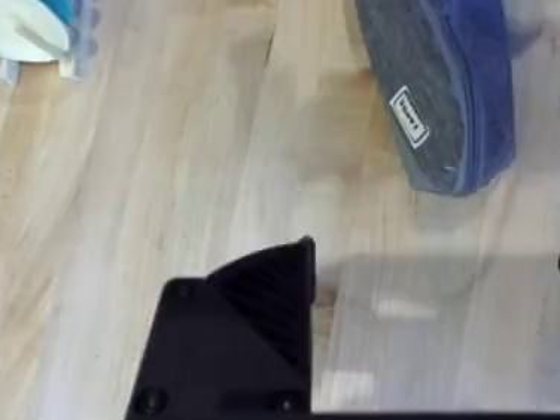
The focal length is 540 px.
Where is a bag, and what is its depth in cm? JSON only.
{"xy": [429, 6], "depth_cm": 30.9}
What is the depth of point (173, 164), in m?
0.433
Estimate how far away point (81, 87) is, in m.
0.462
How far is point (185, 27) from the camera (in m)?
0.450
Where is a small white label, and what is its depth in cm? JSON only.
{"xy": [416, 130], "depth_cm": 35.2}
